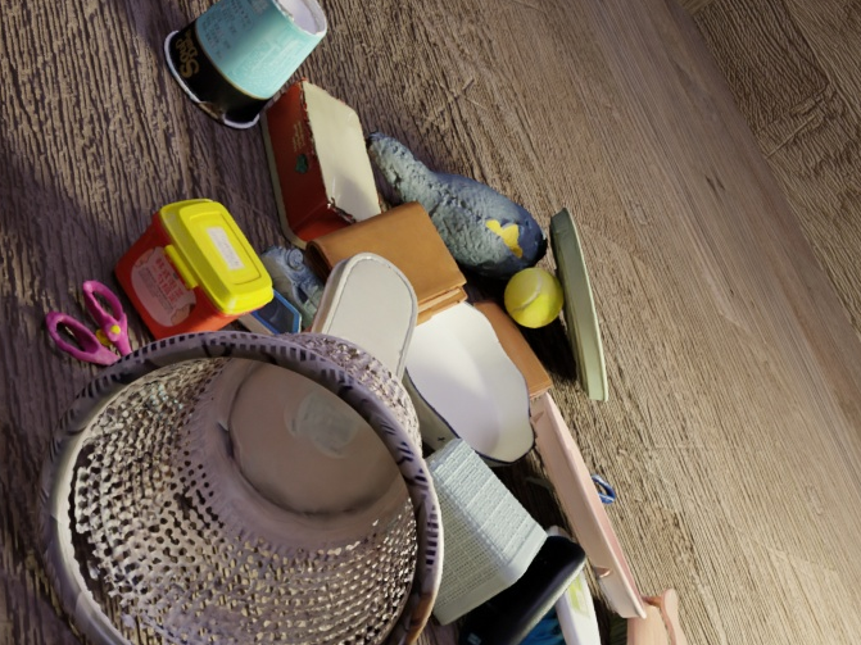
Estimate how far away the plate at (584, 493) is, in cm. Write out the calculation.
Edges: (533, 398), (632, 617)
Real span ≈ 22.7 cm
Apparent span = √((632 - 533)² + (617 - 398)²) = 240 px
Focal length ≈ 1180 px
Distance from the camera = focal length · real span / apparent span = 1180 · 22.7 / 240 = 111.6 cm
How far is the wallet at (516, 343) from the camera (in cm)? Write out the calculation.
Edges: (483, 299), (544, 393)
Real span ≈ 12.0 cm
Apparent span = √((544 - 483)² + (393 - 299)²) = 112 px
Distance from the camera = focal length · real span / apparent span = 1180 · 12.0 / 112 = 126.4 cm
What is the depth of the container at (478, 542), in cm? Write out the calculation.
Edges: (453, 439), (452, 622)
Real span ≈ 14.7 cm
Apparent span = √((453 - 452)² + (622 - 439)²) = 183 px
Distance from the camera = focal length · real span / apparent span = 1180 · 14.7 / 183 = 94.8 cm
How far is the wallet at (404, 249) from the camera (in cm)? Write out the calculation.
Edges: (320, 273), (428, 216)
Real span ≈ 10.9 cm
Apparent span = √((428 - 320)² + (273 - 216)²) = 122 px
Distance from the camera = focal length · real span / apparent span = 1180 · 10.9 / 122 = 105.4 cm
